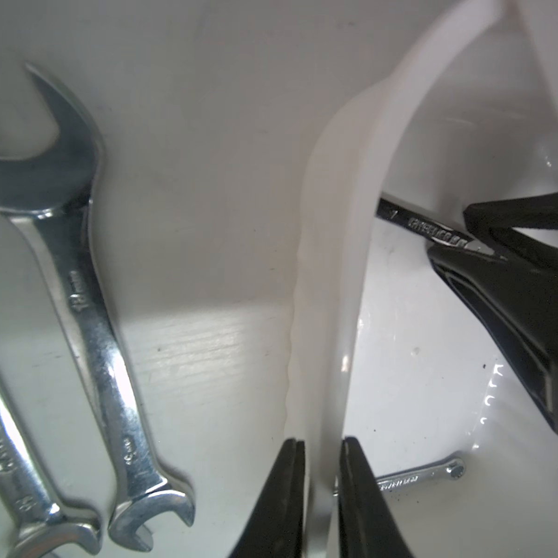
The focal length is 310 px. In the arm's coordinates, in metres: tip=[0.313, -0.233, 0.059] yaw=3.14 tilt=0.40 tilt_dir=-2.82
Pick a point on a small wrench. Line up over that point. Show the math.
Small wrench: at (448, 468)
Where the gripper would land: (284, 359)
Gap right in the picture ~ 0.103 m
Gap up in the picture ~ -0.100 m
Picture right, in the arm's axes = (cos(yaw), sin(yaw)) = (cos(3.14), sin(3.14)) = (-1.000, 0.002)
Picture up, in the arm's axes = (-sin(yaw), cos(yaw)) = (-0.002, -1.000)
Move = gap right * picture right + gap up * picture up = 0.103 * (-1.000, 0.002) + (-0.100) * (-0.002, -1.000) = (-0.103, 0.100) m
Target = tip + move = (0.313, -0.233) + (-0.103, 0.100) = (0.210, -0.133) m
Length of the move = sqrt((-0.103)**2 + 0.100**2) = 0.144 m
Lined up before the move (within 0.02 m)? 0.144 >= 0.02, so no
